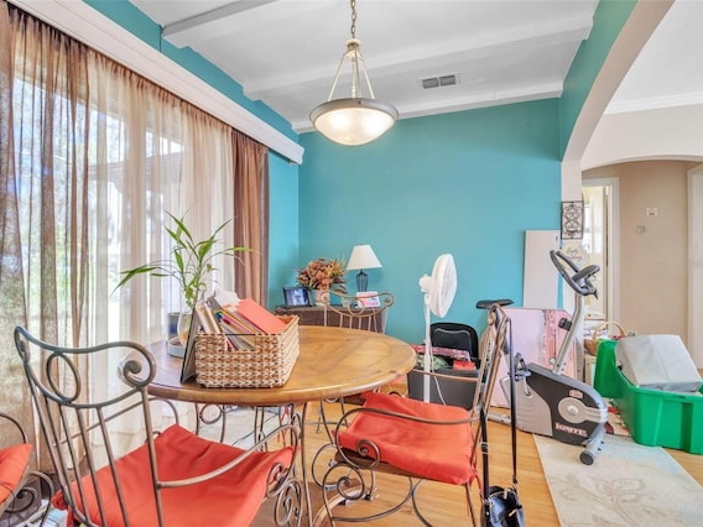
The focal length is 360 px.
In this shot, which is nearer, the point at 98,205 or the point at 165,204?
the point at 98,205

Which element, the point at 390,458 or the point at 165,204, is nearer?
the point at 390,458

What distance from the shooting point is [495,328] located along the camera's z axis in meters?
1.27

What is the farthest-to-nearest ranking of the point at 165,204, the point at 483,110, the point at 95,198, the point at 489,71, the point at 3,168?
the point at 483,110, the point at 489,71, the point at 165,204, the point at 95,198, the point at 3,168

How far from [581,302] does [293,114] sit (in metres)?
3.05

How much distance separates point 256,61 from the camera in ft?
9.08

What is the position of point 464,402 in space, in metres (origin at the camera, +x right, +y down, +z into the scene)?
(0.81, 1.00, 2.63)

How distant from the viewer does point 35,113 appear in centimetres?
156

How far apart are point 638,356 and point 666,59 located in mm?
2111

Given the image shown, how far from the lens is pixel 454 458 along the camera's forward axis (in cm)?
112

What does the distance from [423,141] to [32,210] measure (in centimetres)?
320

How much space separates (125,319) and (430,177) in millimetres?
2915

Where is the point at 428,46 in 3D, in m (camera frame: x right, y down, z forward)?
(0.56, -1.59, 2.66)

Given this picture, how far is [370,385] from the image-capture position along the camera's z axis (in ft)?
3.36

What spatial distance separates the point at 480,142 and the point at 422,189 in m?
0.69

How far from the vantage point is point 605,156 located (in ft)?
10.9

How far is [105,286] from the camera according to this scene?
190 cm

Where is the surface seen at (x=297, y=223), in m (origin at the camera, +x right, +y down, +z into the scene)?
(-0.62, -0.46, 4.04)

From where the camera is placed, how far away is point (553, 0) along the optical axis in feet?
7.28

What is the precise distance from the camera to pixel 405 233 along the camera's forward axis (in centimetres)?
371

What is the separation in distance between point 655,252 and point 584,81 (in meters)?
3.20

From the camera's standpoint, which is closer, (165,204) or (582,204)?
(165,204)

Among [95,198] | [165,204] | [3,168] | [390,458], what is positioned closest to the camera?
[390,458]
